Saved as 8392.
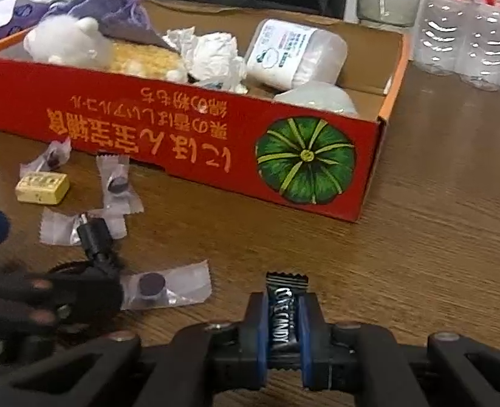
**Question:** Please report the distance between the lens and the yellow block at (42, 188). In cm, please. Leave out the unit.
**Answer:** 26.9

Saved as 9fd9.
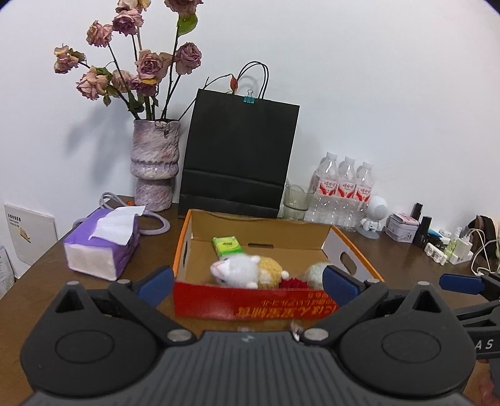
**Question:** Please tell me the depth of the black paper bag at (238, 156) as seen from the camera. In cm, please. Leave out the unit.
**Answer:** 54.8

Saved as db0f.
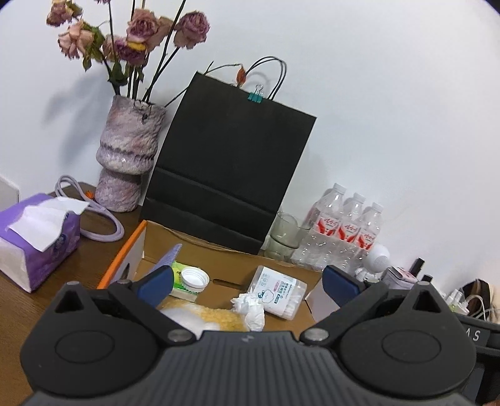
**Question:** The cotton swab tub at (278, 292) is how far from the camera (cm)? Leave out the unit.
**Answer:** 33.6

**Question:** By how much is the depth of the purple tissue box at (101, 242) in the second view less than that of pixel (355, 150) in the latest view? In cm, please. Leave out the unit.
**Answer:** 22.3

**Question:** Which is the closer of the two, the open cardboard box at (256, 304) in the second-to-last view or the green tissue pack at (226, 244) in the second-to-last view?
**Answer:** open cardboard box

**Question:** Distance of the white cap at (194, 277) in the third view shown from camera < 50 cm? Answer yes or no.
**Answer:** yes

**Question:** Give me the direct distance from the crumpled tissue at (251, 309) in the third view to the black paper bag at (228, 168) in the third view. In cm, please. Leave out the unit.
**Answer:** 25.8

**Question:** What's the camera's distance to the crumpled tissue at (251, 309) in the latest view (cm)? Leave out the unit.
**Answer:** 26.6

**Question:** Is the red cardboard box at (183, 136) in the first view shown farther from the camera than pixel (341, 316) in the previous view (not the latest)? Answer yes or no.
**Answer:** yes

